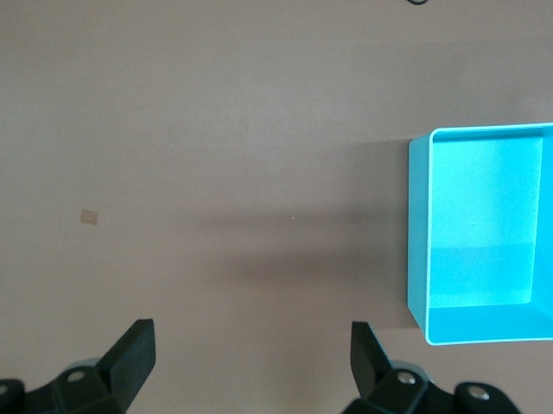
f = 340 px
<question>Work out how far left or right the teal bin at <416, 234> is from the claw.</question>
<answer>right: 233 millimeters</answer>
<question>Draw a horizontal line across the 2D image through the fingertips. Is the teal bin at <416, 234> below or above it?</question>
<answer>above</answer>
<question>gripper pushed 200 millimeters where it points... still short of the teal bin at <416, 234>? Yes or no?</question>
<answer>yes</answer>
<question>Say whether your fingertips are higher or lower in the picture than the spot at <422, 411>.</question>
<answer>higher</answer>
